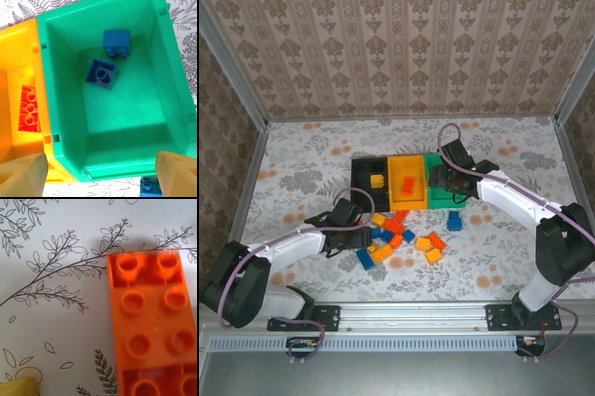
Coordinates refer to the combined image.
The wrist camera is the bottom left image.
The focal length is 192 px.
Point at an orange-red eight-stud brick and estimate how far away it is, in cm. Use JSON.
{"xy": [156, 334], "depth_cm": 7.6}
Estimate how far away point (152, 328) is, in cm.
7.6
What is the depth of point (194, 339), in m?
0.075
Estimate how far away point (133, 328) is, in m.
0.075
